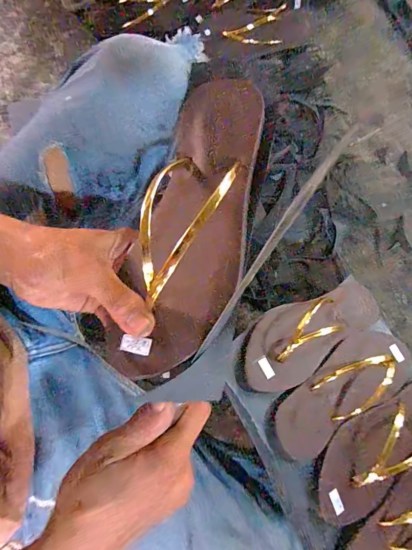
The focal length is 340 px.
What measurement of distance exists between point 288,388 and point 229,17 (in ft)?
2.486

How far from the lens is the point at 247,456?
42.1cm

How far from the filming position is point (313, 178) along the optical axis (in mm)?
674

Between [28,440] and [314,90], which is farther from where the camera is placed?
[314,90]

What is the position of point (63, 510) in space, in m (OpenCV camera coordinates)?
(-0.098, 0.162, 0.256)

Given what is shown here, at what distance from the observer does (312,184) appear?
67.3cm

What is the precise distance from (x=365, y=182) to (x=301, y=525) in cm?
58.4

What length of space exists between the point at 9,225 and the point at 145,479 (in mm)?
215

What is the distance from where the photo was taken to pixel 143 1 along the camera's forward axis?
0.723m

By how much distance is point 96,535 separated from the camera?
0.258 metres

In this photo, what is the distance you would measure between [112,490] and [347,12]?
0.935 metres

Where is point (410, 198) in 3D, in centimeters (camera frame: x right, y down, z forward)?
(41.2, -15.5, 65.8)

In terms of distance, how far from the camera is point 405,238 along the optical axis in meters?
0.649

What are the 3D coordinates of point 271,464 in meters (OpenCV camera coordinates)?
(0.079, 0.221, 0.417)

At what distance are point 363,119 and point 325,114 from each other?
0.271ft

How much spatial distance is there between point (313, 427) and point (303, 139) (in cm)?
53.4

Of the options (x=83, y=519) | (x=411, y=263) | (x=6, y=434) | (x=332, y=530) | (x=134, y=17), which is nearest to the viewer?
(x=83, y=519)

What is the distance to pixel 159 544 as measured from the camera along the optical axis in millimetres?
407

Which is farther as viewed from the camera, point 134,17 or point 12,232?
point 134,17

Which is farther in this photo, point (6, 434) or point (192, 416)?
point (6, 434)

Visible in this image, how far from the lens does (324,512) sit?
0.407 m

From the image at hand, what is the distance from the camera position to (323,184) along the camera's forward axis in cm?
67.2

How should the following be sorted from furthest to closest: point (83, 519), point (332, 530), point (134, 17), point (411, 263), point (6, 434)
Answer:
point (134, 17), point (411, 263), point (332, 530), point (6, 434), point (83, 519)
